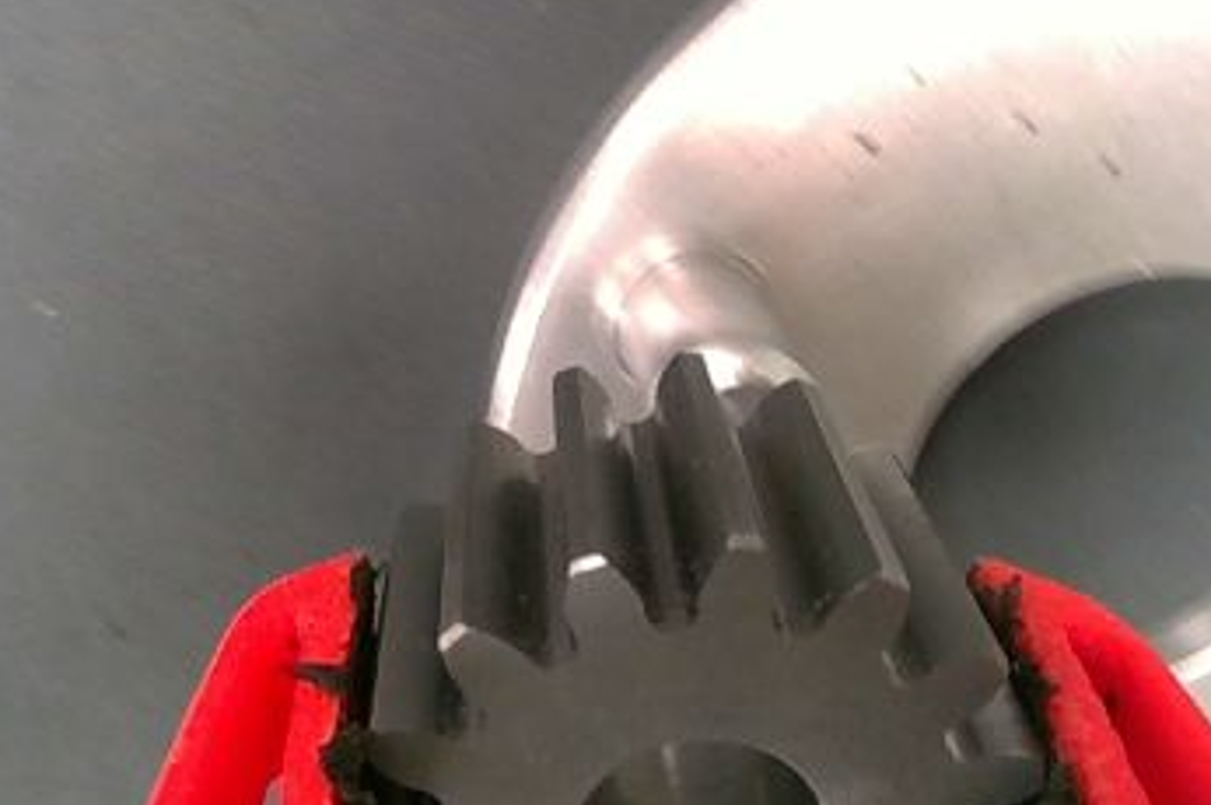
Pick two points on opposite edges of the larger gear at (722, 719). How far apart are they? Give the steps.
True span ≈ 3.8 cm
Edges: (372, 719), (1020, 719)
Span in pixels = 1020 - 372 = 648 px
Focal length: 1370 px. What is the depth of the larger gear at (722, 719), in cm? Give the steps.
Distance = focal length * true span / span in pixels = 1370 * 3.8 / 648 = 8.0 cm
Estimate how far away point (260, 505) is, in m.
0.148
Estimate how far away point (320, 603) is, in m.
0.086
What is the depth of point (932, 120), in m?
0.133
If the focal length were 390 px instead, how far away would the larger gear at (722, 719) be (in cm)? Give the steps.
Distance = focal length * true span / span in pixels = 390 * 3.8 / 648 = 2.3 cm
